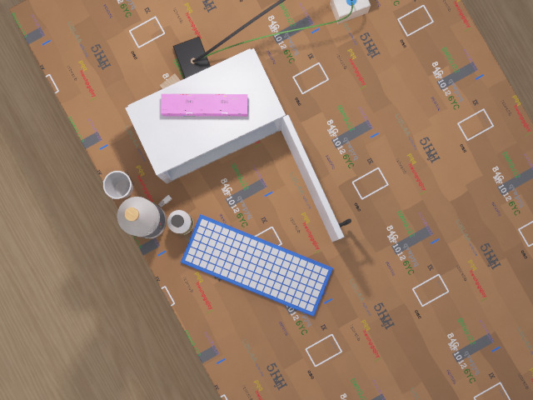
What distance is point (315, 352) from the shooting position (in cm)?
235.4

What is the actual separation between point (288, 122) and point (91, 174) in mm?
1040

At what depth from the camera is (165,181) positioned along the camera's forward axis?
7.632 feet

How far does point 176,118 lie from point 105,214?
2.996 feet

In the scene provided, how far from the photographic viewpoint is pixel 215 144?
7.110ft

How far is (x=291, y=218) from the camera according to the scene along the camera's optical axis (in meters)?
2.38

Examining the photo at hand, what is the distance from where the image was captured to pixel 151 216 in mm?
2132

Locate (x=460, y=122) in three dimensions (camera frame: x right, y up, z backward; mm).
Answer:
(490, 197, -2395)

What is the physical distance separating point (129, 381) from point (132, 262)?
372mm

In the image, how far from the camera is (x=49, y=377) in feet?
9.73

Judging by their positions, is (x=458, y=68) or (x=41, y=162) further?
(x=41, y=162)

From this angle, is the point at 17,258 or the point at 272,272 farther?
the point at 17,258

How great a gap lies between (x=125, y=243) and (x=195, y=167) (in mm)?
713

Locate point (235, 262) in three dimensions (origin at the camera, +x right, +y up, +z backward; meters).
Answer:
(-0.078, -0.156, -2.353)

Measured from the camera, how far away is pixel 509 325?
2.36m

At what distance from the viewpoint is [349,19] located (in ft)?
7.91

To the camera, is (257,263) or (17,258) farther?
(17,258)

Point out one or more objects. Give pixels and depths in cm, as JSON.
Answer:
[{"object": "cup", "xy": [117, 185], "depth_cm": 238.0}]
